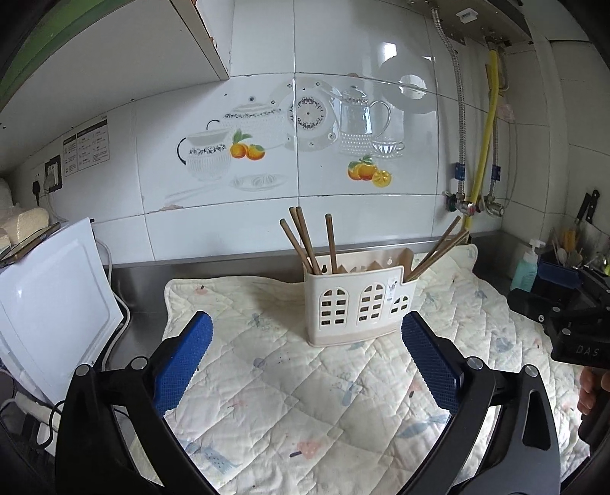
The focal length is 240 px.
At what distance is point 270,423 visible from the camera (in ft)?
0.77

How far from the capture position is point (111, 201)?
376mm

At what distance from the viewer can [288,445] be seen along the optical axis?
8.11 inches

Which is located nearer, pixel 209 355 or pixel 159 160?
pixel 209 355

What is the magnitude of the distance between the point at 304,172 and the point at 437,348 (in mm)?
406

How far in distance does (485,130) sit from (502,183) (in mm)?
234

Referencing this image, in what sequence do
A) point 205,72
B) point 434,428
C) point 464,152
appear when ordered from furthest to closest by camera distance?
point 464,152 > point 205,72 > point 434,428

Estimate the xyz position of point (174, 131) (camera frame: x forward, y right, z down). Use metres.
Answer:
(0.358, -0.253, -0.220)

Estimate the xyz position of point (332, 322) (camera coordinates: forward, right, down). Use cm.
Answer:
(36.0, 4.0, 12.1)

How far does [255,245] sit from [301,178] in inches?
6.41

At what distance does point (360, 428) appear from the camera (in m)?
0.23

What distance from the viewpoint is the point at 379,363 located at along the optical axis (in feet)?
1.07

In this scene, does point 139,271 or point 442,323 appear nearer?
point 442,323

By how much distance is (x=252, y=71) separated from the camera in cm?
34.3

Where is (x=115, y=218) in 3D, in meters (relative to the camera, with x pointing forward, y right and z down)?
(0.392, -0.427, -0.061)

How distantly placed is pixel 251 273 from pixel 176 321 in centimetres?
19.3

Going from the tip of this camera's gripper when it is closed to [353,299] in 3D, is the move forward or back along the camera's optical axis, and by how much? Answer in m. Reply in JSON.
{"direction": "forward", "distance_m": 0.214}

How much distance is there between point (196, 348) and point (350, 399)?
10.49 inches

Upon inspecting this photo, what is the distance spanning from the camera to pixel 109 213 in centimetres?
38.5

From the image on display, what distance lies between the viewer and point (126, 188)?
37.5cm

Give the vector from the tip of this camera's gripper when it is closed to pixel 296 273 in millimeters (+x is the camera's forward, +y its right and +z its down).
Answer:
(348, -22, 21)

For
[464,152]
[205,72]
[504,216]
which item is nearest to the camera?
[205,72]

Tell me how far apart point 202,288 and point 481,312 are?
1.983 feet

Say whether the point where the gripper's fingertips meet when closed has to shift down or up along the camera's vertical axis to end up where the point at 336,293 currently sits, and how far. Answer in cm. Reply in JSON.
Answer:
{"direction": "down", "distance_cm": 3.4}

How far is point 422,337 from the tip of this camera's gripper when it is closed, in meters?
0.07

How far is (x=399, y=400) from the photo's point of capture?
25.7 centimetres

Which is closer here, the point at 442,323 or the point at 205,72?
the point at 205,72
